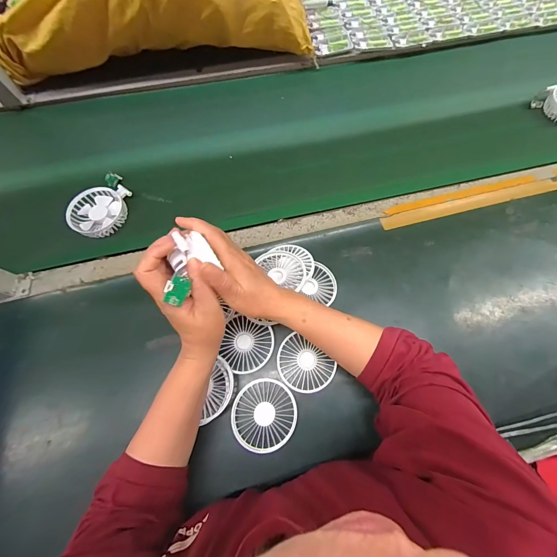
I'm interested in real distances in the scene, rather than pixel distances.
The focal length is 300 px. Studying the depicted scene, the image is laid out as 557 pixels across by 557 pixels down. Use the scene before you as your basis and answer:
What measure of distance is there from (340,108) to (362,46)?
0.617 ft

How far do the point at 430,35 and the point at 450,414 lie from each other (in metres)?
0.840

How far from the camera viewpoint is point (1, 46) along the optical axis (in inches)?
23.39

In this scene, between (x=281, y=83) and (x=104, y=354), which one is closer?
(x=104, y=354)

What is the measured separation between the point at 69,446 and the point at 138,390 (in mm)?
108

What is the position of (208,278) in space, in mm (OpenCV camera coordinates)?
(-68, -2, 316)

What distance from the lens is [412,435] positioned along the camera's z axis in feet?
0.863

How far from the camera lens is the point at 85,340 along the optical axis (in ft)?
1.654

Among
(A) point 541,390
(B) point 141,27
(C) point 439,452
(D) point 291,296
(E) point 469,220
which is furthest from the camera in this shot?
(B) point 141,27

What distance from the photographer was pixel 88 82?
0.726 m

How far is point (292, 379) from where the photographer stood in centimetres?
45.4

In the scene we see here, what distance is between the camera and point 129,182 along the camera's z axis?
60.2 centimetres

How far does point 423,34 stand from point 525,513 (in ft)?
2.968

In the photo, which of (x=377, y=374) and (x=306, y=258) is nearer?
(x=377, y=374)

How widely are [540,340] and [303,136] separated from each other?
1.930ft

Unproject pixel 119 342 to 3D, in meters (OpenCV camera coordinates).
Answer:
(-0.239, 0.094, 0.504)

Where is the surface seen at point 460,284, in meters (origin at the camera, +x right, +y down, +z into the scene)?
(0.308, 0.009, 0.478)

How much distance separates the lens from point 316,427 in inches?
16.69

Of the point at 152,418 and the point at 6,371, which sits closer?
the point at 152,418

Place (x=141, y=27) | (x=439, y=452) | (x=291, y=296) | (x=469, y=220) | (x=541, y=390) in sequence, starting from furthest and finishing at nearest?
(x=141, y=27) > (x=469, y=220) > (x=541, y=390) > (x=291, y=296) > (x=439, y=452)

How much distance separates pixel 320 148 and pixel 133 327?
0.518m

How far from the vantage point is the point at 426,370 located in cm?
34.5

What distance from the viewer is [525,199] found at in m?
0.500
